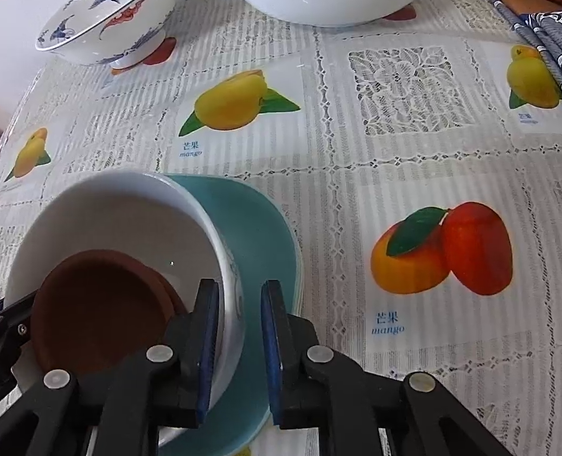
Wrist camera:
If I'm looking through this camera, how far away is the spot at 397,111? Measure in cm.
Maybe 20.6cm.
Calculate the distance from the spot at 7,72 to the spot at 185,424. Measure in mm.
Straight line: 663mm.
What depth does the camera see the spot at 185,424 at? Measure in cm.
6.7cm from the camera.
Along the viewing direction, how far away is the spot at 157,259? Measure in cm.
Depth: 15.1cm.
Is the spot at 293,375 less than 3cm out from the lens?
no
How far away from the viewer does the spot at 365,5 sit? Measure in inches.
8.0in, roughly.
